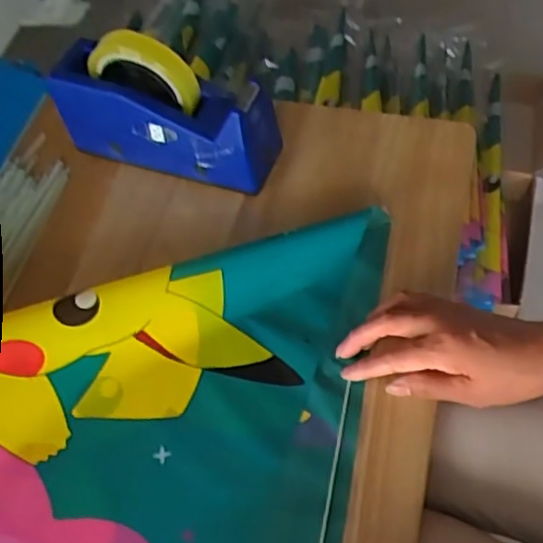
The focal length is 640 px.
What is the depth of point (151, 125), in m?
0.569
